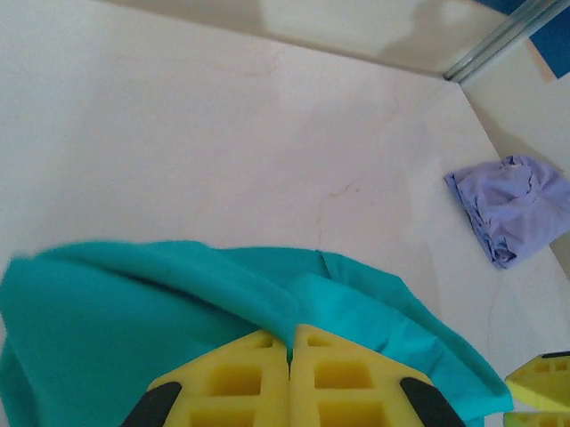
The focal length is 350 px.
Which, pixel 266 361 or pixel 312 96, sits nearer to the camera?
pixel 266 361

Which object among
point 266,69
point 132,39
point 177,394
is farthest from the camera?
point 266,69

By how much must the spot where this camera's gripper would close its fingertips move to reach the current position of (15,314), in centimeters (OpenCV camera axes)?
(-11.3, 0.7, 4.9)

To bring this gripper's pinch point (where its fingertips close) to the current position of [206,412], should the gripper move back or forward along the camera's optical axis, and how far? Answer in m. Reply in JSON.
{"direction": "back", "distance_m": 0.034}

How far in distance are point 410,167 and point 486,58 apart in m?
0.376

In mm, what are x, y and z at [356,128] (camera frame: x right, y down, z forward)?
(94, -112, 465)

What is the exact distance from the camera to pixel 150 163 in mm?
295

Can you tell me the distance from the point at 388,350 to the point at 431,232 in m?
0.221

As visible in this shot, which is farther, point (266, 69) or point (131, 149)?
point (266, 69)

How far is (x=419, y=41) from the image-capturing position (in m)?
0.599

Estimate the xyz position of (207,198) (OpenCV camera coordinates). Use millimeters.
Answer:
(-68, -12, 308)

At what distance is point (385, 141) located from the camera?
19.05 inches

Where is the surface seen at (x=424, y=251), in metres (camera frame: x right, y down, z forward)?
(0.169, 0.047, 0.425)

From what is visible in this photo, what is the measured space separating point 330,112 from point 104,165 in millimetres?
283

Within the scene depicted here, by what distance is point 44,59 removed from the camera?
0.287 metres

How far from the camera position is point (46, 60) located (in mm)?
288

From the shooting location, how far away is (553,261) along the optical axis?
22.93 inches

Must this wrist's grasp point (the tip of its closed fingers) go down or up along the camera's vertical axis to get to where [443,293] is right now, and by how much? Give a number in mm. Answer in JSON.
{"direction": "down", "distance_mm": 60}

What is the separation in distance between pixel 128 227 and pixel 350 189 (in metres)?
0.243

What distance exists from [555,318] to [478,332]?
7.59 inches

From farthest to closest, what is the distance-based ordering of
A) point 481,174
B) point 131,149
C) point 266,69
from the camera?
point 481,174 → point 266,69 → point 131,149

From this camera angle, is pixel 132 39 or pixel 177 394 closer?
pixel 177 394

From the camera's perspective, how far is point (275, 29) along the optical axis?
466 millimetres

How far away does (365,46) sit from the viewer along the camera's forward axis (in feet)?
1.849

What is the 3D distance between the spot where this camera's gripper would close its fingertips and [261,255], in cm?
21.4

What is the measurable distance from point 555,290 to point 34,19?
29.29 inches

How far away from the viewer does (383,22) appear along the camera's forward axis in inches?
20.69
